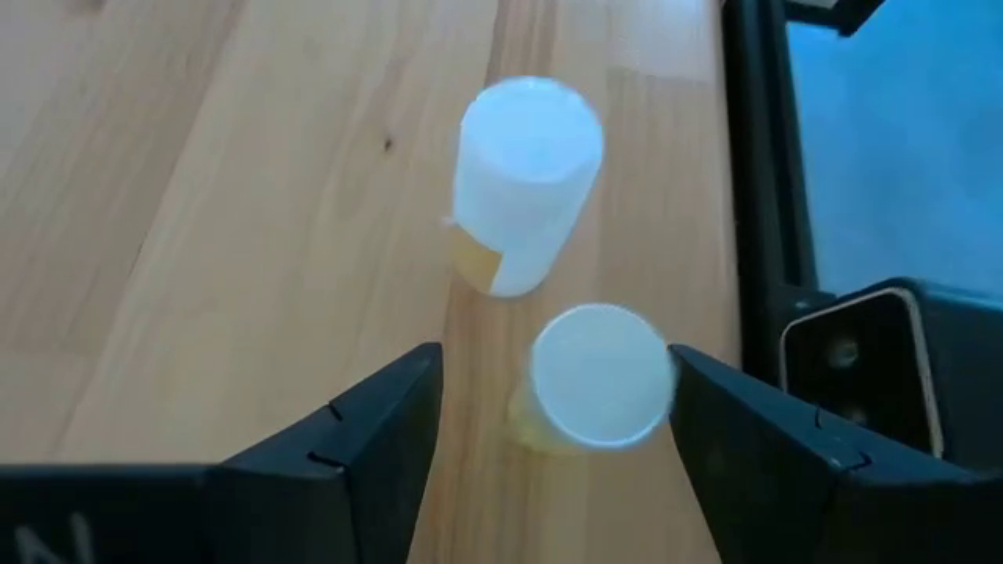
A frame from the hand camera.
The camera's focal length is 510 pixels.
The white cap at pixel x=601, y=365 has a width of 2.6 cm.
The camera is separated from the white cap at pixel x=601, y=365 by 9.2 cm.
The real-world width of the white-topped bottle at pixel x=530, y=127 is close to 3.2 cm.
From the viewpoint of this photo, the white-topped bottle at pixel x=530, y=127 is 11.1 cm away.
